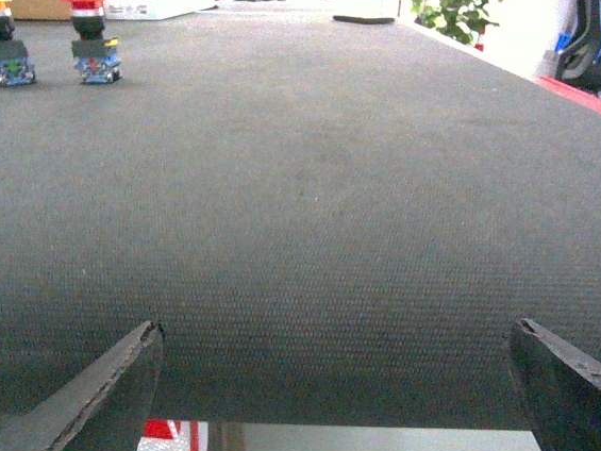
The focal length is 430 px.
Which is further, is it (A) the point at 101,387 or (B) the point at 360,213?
(B) the point at 360,213

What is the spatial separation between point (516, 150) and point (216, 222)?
0.205 metres

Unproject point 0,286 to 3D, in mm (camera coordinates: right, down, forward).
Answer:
(-121, 25, 169)

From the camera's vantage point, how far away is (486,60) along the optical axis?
0.593 meters

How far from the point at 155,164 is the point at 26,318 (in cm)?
11.5

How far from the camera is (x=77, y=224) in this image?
0.195 metres

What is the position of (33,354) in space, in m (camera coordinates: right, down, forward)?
(-0.104, 0.051, 0.163)

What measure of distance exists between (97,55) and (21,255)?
29.9 cm

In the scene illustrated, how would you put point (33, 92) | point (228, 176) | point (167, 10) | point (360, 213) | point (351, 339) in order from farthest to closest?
point (167, 10) > point (33, 92) > point (228, 176) > point (360, 213) > point (351, 339)

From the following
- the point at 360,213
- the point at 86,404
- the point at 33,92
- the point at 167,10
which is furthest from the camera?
the point at 167,10

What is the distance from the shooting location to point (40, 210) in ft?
0.674

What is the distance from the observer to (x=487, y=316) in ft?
0.552

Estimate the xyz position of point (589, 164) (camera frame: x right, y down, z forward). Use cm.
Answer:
(17.7, -3.7, 26.4)

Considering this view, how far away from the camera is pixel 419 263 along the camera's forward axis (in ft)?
0.595

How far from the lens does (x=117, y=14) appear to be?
106.8 cm

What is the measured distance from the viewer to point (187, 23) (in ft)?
3.279

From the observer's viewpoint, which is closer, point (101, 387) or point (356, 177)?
point (101, 387)

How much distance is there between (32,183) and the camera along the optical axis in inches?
8.98

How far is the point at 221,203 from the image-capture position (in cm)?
21.1

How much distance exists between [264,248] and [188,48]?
21.95 inches

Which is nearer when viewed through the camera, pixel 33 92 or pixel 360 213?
pixel 360 213

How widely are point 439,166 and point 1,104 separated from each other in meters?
0.352

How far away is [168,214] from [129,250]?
29 mm
